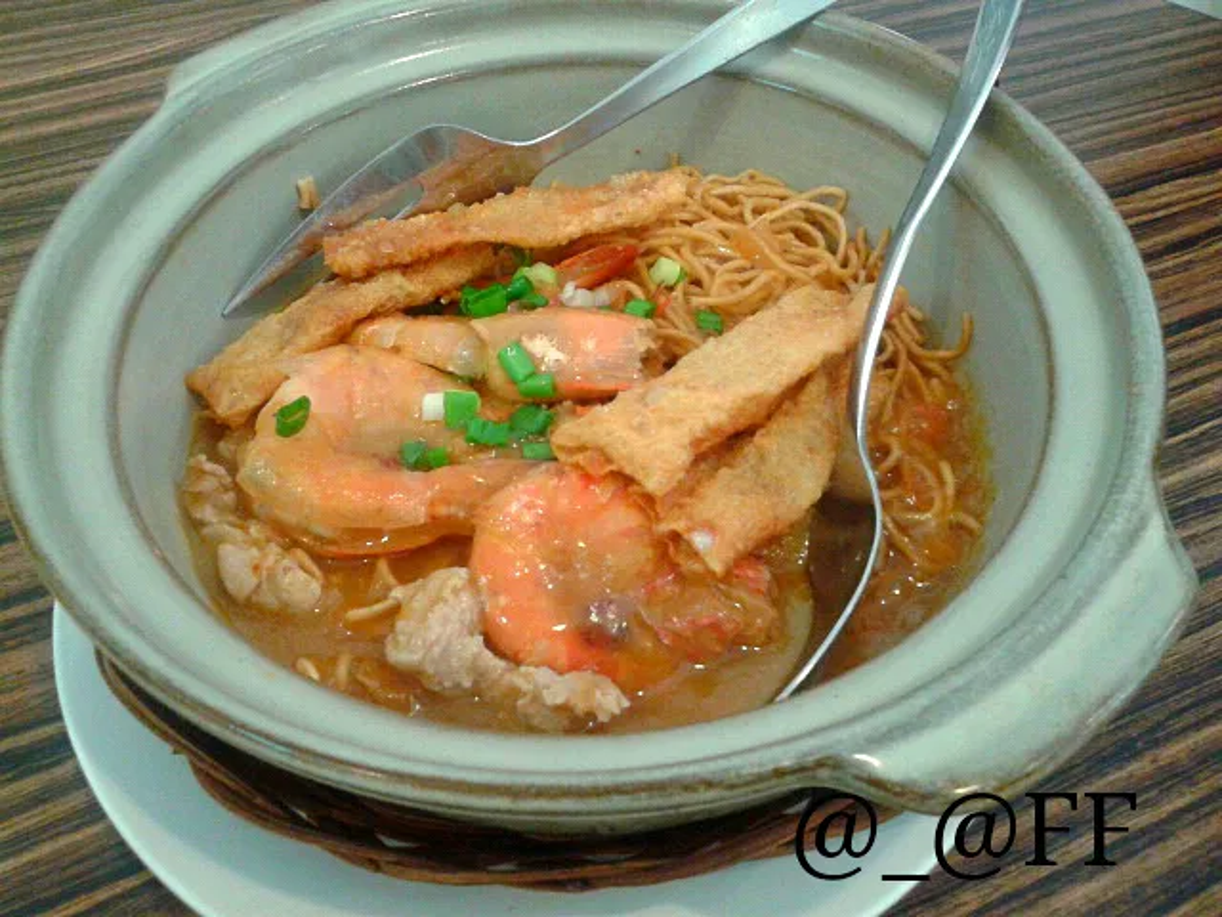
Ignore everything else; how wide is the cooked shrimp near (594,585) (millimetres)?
approximately 34 mm

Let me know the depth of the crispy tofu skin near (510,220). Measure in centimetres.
approximately 30.4 cm

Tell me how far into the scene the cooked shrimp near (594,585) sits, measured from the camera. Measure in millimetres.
approximately 258 mm

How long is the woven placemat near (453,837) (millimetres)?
approximately 123 mm

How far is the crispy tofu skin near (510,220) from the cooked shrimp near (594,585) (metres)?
approximately 0.088 m

